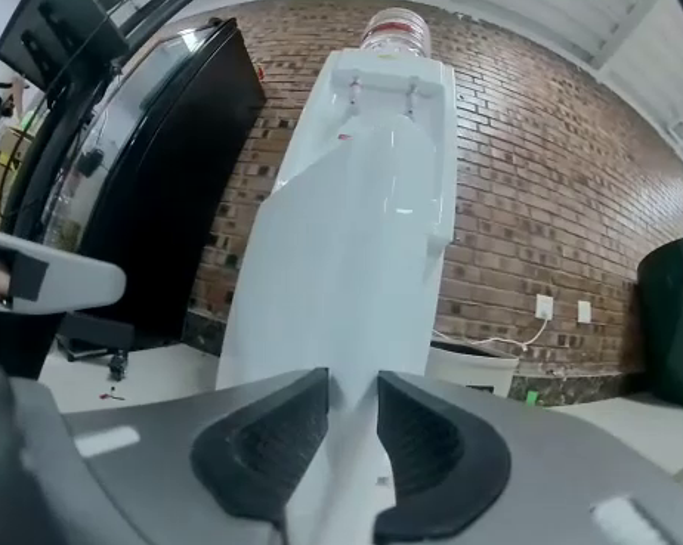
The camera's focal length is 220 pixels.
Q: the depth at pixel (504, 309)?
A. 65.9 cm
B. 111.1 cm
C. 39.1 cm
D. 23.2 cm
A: A
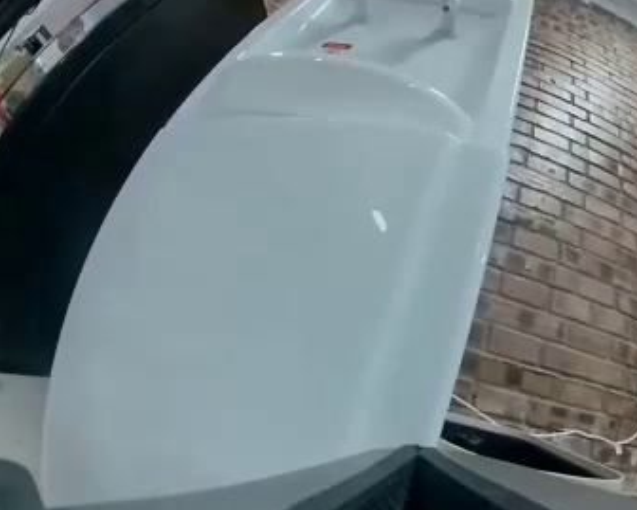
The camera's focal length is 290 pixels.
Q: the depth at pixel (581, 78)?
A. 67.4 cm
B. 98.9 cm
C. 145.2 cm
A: A
